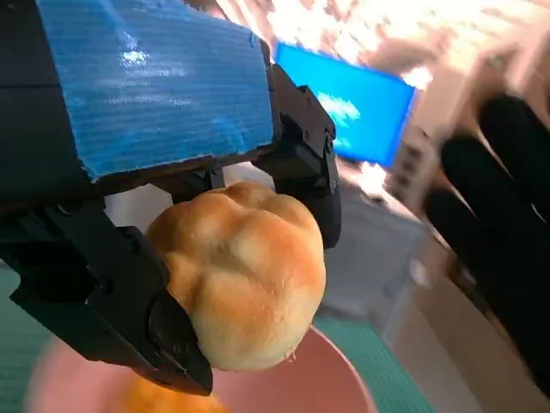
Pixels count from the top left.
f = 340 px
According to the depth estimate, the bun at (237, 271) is 10.7 cm from the camera.
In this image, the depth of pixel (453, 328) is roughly 233.5 cm.
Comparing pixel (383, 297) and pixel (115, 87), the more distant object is pixel (383, 297).
